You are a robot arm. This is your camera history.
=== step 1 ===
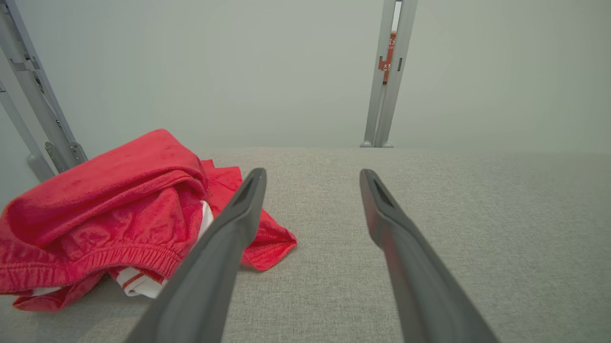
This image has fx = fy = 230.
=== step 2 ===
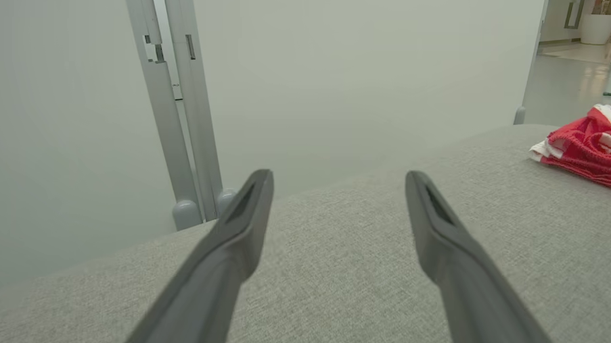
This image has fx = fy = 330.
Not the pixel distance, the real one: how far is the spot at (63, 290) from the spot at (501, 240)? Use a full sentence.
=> Taking depth into account, the spot at (63, 290) and the spot at (501, 240) are 11.8 inches apart.
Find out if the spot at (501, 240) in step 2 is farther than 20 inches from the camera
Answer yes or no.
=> no
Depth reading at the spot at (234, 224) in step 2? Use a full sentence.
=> The estimated depth of the spot at (234, 224) in step 2 from the camera is 3.1 inches.
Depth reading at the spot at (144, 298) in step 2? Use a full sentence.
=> The camera is separated from the spot at (144, 298) in step 2 by 8.1 inches.
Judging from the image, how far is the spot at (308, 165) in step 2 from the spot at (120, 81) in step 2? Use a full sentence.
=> From the spot at (308, 165) in step 2 to the spot at (120, 81) in step 2 it is 13.3 inches.
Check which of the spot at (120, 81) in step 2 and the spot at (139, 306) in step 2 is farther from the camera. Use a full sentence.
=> As for the spot at (120, 81) in step 2 and the spot at (139, 306) in step 2, the farther away is the spot at (120, 81) in step 2.
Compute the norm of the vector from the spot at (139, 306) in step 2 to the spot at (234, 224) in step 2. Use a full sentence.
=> The 3D distance between the spot at (139, 306) in step 2 and the spot at (234, 224) in step 2 comes to 6.2 inches.
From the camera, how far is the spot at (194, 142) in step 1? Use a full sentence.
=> The picture puts the spot at (194, 142) in step 1 at a depth of 29.7 inches.
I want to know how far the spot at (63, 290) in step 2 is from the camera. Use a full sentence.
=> The spot at (63, 290) in step 2 lies at roughly 8.8 inches from the camera.
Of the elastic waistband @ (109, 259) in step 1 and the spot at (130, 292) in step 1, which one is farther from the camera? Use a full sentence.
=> From the camera's viewpoint, the farther of the spot at (130, 292) in step 1 and the elastic waistband @ (109, 259) in step 1 is the spot at (130, 292) in step 1.
